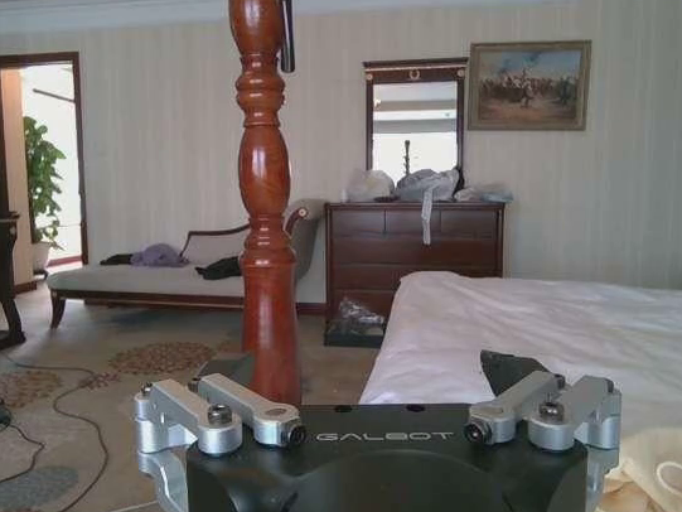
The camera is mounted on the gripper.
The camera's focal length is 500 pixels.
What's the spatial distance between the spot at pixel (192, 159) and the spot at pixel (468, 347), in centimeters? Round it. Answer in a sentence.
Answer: Taking depth into account, the spot at pixel (192, 159) and the spot at pixel (468, 347) are 347cm apart.
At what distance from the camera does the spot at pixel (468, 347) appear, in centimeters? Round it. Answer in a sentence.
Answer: From the lens, the spot at pixel (468, 347) is about 96cm away.
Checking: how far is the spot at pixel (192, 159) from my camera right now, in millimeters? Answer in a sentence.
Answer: The camera sees the spot at pixel (192, 159) at a depth of 3973mm.
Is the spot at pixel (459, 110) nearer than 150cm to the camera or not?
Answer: no
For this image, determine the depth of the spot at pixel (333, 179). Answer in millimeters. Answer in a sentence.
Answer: In camera coordinates, the spot at pixel (333, 179) has a depth of 3800mm.
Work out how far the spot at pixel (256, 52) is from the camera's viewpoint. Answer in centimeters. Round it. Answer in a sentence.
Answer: The distance from the camera to the spot at pixel (256, 52) is 71cm.
